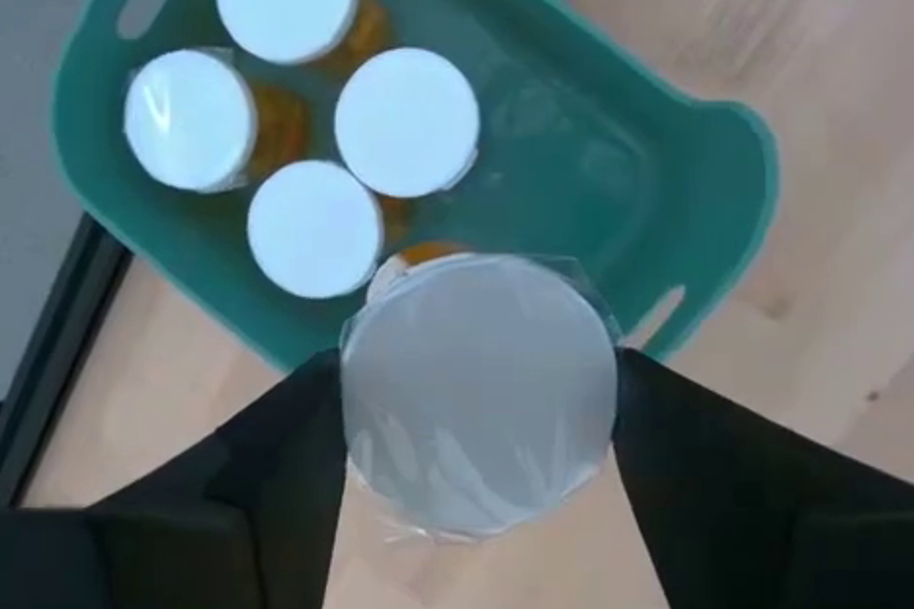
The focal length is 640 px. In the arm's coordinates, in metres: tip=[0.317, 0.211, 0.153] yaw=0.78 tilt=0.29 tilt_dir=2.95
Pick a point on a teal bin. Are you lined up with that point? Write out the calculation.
Teal bin: pixel (622, 178)
Where the gripper would land: (483, 381)
Gap right in the picture ≈ 0.042 m
Gap up in the picture ≈ 0.039 m
Picture right, in the arm's axes = (cos(yaw), sin(yaw)) = (cos(0.78), sin(0.78)) = (0.711, 0.703)
Picture up, in the arm's axes = (-sin(yaw), cos(yaw)) = (-0.703, 0.711)
Move = gap right × picture right + gap up × picture up = 0.042 × (0.711, 0.703) + 0.039 × (-0.703, 0.711) = (0.002, 0.057) m
Goal = tip + move = (0.317, 0.211) + (0.002, 0.057) = (0.319, 0.268) m
Distance to move = √(0.002² + 0.057²) = 0.057 m
Lined up (within 0.02 m)? 0.057 ≥ 0.02, so no
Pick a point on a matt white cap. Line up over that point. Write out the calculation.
Matt white cap: pixel (313, 217)
Where the gripper would land: (483, 381)
Gap right in the picture ≈ -0.060 m
Gap up in the picture ≈ 0.026 m
Picture right, in the arm's axes = (cos(yaw), sin(yaw)) = (cos(0.78), sin(0.78)) = (0.711, 0.703)
Picture up, in the arm's axes = (-sin(yaw), cos(yaw)) = (-0.703, 0.711)
Move = gap right × picture right + gap up × picture up = -0.060 × (0.711, 0.703) + 0.026 × (-0.703, 0.711) = (-0.061, -0.024) m
Goal = tip + move = (0.317, 0.211) + (-0.061, -0.024) = (0.256, 0.187) m
Distance to move = √((-0.061)² + (-0.024)²) = 0.066 m
Lined up before moving (within 0.02 m)? 0.066 ≥ 0.02, so no
